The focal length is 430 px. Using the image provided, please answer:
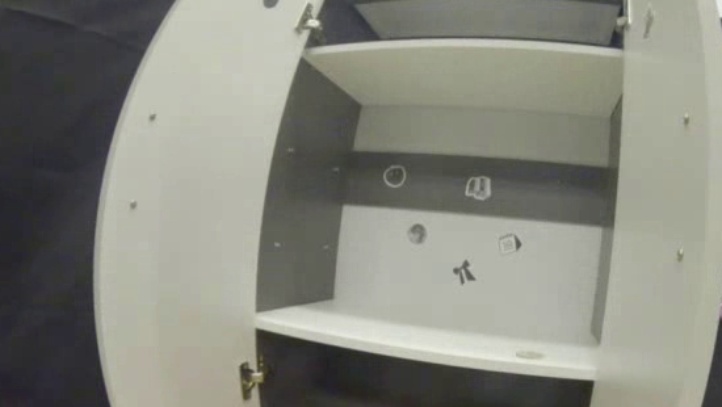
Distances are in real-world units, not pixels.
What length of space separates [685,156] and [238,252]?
0.513m

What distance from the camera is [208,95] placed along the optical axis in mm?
453

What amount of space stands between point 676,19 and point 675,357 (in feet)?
0.903

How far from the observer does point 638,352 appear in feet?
0.781

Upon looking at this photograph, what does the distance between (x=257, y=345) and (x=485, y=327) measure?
400 mm

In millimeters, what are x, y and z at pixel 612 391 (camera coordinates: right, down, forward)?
(218, 195, 293)

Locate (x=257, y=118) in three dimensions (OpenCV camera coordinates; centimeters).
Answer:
(-14.5, -12.9, 55.1)

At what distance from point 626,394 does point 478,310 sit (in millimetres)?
465

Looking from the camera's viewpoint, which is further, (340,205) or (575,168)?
(340,205)

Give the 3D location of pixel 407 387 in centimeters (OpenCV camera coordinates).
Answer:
(7.3, 41.5, 77.0)

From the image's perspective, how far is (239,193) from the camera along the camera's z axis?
542 millimetres

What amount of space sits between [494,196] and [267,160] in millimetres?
401

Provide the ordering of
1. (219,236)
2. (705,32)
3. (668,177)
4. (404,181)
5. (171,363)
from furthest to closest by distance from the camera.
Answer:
(404,181), (219,236), (171,363), (668,177), (705,32)

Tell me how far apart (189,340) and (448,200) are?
51.6 cm

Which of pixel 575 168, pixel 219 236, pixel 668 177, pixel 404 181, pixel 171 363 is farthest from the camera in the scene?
pixel 404 181

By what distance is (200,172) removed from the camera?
467 millimetres

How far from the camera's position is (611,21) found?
1.848 ft

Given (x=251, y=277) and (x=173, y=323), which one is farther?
(x=251, y=277)

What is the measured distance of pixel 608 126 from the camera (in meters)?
0.656

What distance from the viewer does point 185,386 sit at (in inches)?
17.32

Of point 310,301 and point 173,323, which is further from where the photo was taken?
point 310,301

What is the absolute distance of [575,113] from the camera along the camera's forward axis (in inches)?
26.77

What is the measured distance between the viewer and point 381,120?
839 mm
